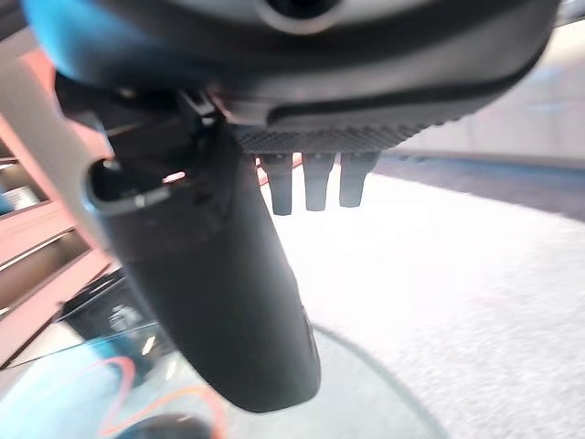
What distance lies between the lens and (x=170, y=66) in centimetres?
4.5

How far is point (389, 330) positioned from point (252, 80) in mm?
641

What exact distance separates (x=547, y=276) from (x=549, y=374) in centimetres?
21.0

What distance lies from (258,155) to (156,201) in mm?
68

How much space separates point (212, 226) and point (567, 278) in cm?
68.0

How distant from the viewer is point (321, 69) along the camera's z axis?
0.046 metres

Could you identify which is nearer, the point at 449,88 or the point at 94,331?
the point at 449,88

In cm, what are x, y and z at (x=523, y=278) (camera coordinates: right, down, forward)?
(45.6, 9.8, 53.7)

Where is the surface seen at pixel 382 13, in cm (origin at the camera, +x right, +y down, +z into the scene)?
(1.4, -3.2, 4.1)

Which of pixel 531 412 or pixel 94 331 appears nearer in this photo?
pixel 531 412

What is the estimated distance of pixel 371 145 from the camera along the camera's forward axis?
0.251 feet

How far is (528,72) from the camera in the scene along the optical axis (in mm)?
47

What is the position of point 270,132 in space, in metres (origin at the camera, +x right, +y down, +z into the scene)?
(-0.005, -0.023, 0.064)

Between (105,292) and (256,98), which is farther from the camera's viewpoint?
(105,292)

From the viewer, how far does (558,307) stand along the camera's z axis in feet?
1.493

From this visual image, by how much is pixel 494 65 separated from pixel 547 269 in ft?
2.218

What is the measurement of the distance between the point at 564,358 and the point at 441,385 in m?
0.175

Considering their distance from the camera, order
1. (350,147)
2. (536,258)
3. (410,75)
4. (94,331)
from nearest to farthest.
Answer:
(410,75) < (350,147) < (536,258) < (94,331)

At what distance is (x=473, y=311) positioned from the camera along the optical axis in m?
0.534

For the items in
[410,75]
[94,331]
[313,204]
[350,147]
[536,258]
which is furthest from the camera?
[94,331]

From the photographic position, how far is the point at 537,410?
35.8 centimetres

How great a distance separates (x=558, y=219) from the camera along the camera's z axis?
618mm

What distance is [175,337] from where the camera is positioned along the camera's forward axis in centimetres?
6.3
